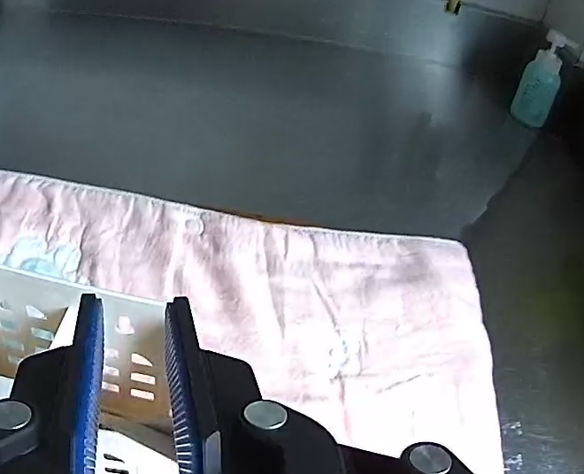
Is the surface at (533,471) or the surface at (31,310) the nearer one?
surface at (31,310)
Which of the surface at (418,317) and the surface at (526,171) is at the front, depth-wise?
surface at (418,317)
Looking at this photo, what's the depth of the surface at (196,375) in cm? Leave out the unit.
9.4
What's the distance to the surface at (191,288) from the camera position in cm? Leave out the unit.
45.8
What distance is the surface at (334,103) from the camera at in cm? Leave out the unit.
78.1
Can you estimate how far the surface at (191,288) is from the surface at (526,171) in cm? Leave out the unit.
54.6
